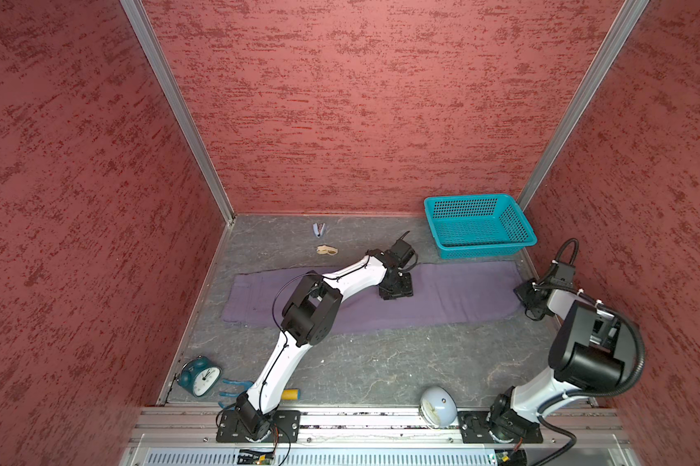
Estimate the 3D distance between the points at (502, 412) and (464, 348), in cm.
22.8
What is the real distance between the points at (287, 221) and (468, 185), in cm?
73.1
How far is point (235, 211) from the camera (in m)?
1.264
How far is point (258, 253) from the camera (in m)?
1.112
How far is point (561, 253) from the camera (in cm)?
77.3
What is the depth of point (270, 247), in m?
1.140
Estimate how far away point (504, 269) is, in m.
1.067
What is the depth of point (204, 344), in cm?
89.4
